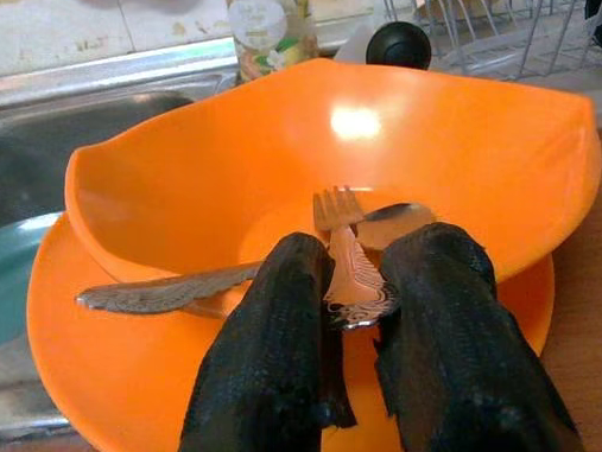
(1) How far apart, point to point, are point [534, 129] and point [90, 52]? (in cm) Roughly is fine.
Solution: 56 centimeters.
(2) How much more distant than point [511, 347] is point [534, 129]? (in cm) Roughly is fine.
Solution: 13 centimeters.
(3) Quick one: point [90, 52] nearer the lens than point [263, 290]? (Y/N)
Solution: N.
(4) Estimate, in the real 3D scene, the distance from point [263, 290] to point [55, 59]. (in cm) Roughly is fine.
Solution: 63 centimeters.
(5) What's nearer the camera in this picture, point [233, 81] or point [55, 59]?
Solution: Point [233, 81].
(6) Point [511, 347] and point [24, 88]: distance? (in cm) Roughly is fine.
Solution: 66 centimeters.
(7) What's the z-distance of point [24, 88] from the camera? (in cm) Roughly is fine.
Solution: 58 centimeters.
